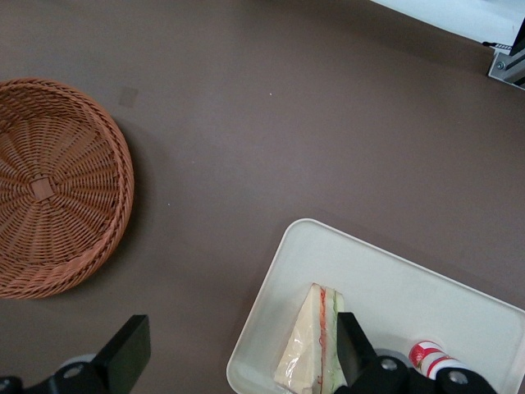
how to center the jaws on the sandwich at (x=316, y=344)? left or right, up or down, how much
8.4 cm right / 18.5 cm down

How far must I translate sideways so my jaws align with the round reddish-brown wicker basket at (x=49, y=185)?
29.7 cm left

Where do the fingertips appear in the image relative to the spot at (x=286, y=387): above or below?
above

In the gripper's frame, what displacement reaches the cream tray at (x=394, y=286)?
19.7 cm right / 11.4 cm down / 26.9 cm forward

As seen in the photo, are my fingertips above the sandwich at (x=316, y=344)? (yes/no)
yes

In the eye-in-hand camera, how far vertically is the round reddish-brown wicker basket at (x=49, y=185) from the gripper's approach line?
2.7 cm up

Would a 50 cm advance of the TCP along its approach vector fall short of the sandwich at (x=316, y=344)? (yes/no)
no

